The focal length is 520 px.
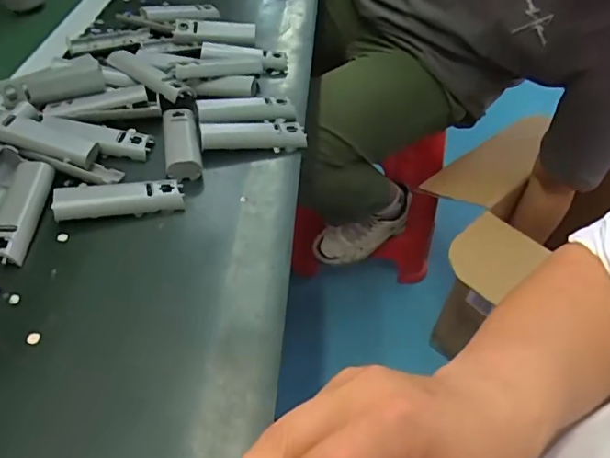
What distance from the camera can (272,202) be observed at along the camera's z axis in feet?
1.477

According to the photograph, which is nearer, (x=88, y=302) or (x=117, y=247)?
(x=88, y=302)

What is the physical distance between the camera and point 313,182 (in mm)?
935

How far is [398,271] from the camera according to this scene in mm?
1453

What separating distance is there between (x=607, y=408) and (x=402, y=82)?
0.760 m

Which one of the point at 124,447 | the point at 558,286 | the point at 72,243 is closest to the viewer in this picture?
the point at 124,447

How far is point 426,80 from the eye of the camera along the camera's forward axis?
991 mm

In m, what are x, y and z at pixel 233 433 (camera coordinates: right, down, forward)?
(-0.042, 0.121, 0.303)

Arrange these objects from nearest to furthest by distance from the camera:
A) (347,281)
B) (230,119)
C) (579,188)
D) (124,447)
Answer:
1. (124,447)
2. (230,119)
3. (579,188)
4. (347,281)

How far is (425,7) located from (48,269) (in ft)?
2.869

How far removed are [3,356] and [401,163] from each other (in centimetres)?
106.4

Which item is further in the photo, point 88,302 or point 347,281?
point 347,281

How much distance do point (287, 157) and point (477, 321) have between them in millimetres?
765

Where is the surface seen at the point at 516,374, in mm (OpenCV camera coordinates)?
(110, 76, 275)

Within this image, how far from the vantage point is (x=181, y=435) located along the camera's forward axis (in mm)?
303

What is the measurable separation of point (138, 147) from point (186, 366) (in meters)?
0.236

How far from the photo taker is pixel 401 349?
157.0 centimetres

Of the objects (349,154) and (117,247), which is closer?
(117,247)

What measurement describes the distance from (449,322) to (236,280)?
2.791 feet

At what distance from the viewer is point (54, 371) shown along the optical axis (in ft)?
1.070

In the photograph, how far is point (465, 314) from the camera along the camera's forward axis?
1119mm

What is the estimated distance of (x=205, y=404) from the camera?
0.321 meters

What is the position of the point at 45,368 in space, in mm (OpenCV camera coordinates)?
(-169, 91, 326)
